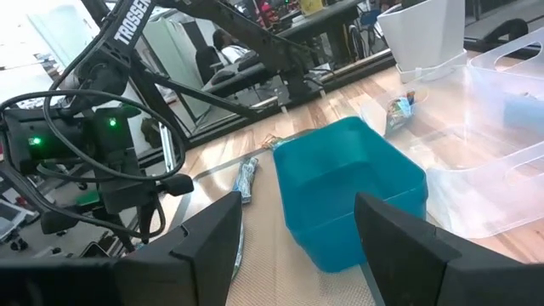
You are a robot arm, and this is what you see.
**Question:** Depth-wise, which is further back, point (220, 110) or point (496, 138)?
**Answer:** point (220, 110)

**Question:** So which is further, point (489, 232) or point (223, 239)?
**Answer:** point (489, 232)

**Question:** Between point (382, 160) and point (355, 247), which is nearer the lens?
**Answer:** point (355, 247)

**Question:** Work out how far point (272, 274) is from the camera's viewpoint.
**Answer:** ~11.6 inches

**Question:** how far point (355, 247) from point (489, 232)
**Answer:** ~4.4 inches

**Question:** Not the pixel distance, the real one: how far is point (382, 160) from point (223, 239)?
**Answer:** ~11.2 inches

